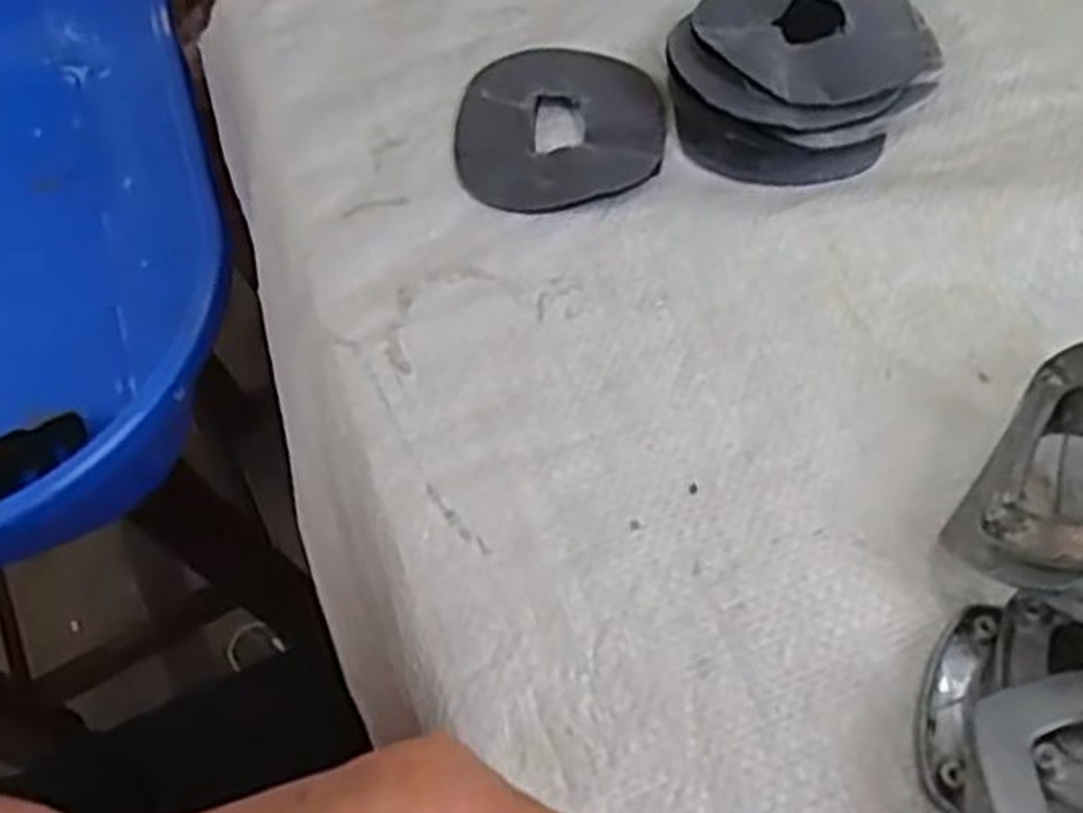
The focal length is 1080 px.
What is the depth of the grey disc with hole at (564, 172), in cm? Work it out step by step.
Edge pixels: (453, 131), (666, 131)
Real size: about 7.9 cm
Size in the image = 666 - 453 = 213 px
Depth = focal length * real size / size in the image = 1080 * 7.9 / 213 = 40.1 cm
